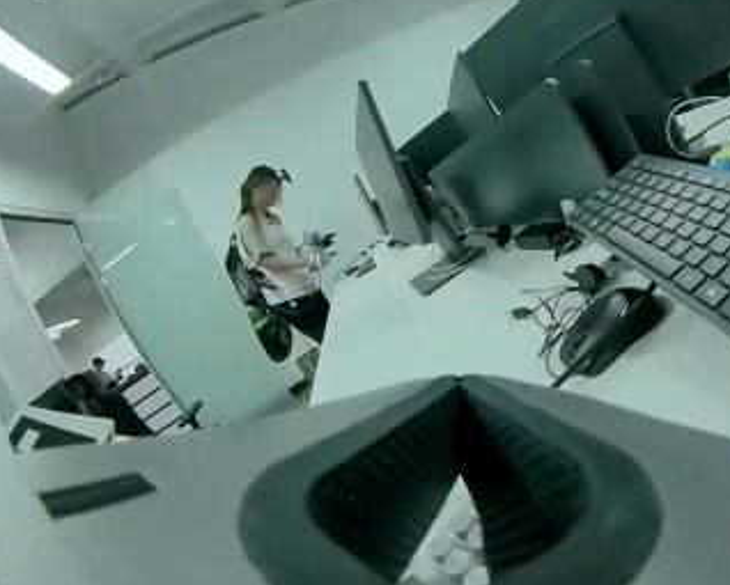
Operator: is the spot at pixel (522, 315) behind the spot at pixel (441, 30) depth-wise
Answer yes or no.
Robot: No
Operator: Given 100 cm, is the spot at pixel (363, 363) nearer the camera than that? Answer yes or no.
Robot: Yes
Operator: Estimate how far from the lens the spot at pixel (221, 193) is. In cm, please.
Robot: About 297 cm
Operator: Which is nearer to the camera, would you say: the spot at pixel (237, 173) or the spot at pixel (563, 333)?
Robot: The spot at pixel (563, 333)
